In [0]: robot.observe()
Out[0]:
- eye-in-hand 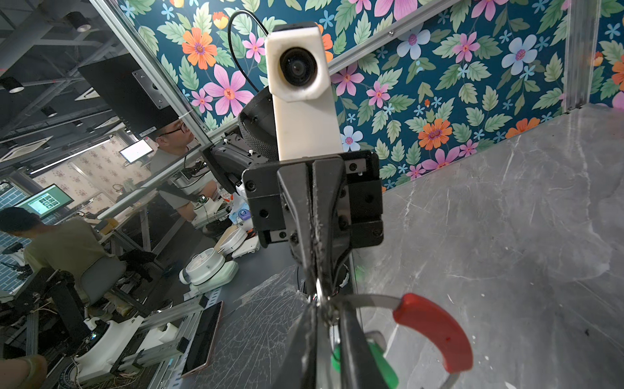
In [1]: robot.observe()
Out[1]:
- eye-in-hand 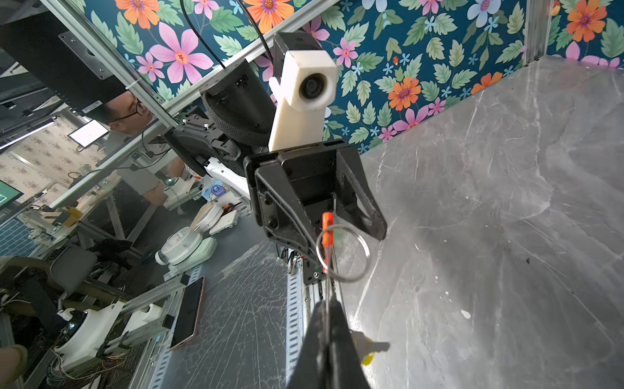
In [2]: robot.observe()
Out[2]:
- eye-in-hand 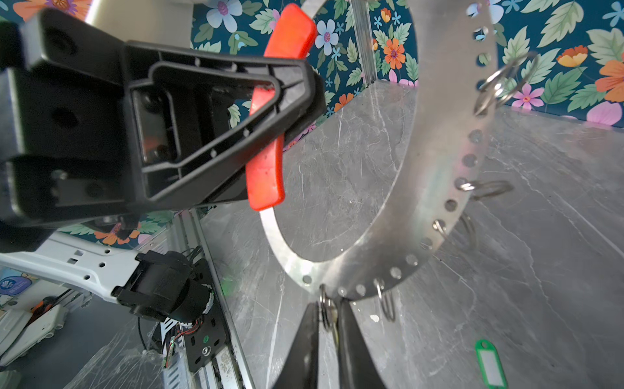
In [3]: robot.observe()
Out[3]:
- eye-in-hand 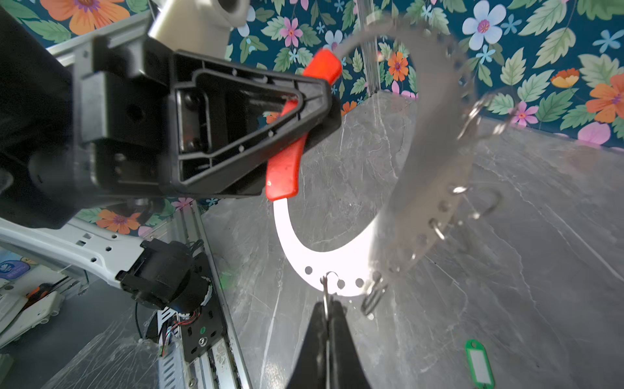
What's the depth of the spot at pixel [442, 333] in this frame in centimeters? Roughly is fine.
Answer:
Roughly 30 centimeters from the viewpoint.
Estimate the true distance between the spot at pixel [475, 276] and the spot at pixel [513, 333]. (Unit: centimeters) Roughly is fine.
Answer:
About 7 centimeters, straight-line.
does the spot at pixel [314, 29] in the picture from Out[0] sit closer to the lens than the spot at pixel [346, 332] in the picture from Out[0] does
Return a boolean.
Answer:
false
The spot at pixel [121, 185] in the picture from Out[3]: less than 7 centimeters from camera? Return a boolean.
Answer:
false
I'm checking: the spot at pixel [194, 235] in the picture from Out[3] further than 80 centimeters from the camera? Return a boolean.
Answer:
false
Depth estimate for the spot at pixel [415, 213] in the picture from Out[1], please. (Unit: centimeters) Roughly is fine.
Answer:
48 centimeters.
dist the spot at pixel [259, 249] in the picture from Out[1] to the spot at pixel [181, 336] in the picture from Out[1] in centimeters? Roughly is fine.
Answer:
About 27 centimeters apart.
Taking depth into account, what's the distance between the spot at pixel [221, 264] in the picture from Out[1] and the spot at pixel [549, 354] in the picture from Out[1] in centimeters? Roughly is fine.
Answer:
Straight line: 72 centimeters.
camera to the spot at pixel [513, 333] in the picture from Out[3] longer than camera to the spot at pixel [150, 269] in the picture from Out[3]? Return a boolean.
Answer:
false
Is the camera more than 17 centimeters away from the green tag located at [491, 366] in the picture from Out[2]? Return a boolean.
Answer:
true
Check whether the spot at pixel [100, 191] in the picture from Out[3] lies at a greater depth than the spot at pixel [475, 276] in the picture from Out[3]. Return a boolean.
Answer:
false
